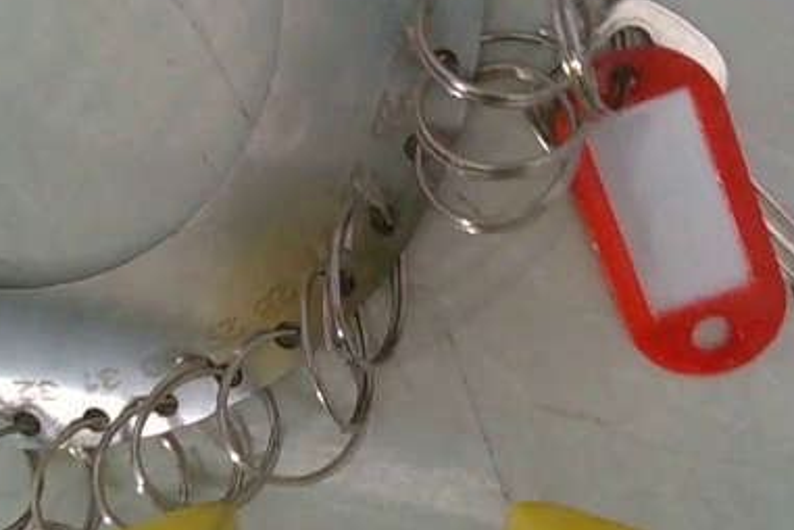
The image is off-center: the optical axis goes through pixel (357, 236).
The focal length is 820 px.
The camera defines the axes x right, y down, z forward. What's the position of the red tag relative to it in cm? (4.3, -0.6, 11.5)
